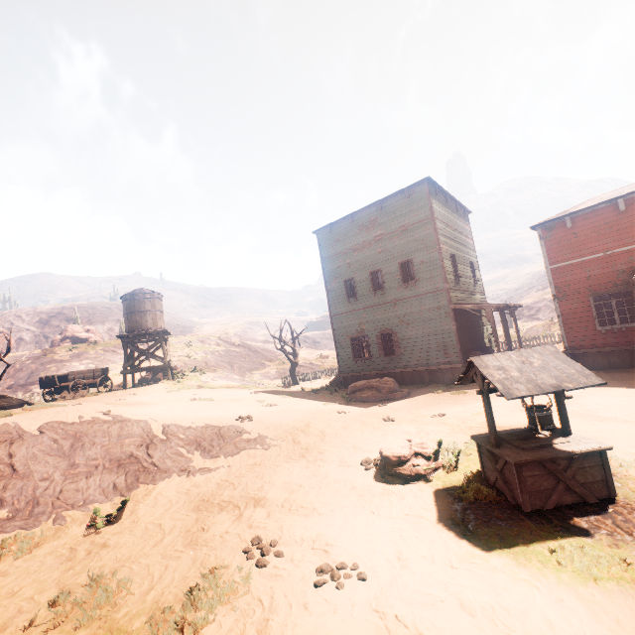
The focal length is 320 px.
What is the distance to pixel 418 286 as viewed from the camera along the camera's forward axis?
17.9 metres

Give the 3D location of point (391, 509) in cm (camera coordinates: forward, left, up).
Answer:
(552, -128, -334)

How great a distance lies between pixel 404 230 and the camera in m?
18.3

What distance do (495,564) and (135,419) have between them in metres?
9.82

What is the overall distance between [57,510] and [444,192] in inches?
860

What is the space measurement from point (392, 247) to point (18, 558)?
18.5 metres

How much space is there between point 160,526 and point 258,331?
2467 inches

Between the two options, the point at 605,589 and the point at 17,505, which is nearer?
the point at 605,589

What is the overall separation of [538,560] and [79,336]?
45810mm

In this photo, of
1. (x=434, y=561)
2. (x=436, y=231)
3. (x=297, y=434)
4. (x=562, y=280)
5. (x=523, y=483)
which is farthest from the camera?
(x=436, y=231)

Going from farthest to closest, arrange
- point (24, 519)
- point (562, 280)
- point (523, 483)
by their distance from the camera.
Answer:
point (562, 280), point (24, 519), point (523, 483)

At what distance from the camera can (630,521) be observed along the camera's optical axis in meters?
4.31

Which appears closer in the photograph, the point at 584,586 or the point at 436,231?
the point at 584,586

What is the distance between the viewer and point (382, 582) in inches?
154

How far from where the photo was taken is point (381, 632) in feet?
10.7

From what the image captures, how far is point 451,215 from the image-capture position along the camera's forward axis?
2008 cm

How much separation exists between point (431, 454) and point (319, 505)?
8.38 ft

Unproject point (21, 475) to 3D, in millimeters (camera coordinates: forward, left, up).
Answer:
(7543, 7036, -3760)

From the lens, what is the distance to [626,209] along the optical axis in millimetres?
13023

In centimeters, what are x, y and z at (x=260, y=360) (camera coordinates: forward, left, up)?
(4222, 759, -574)

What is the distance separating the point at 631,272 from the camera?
13.0 m

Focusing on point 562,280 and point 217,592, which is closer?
point 217,592

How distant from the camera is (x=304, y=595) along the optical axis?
12.9ft
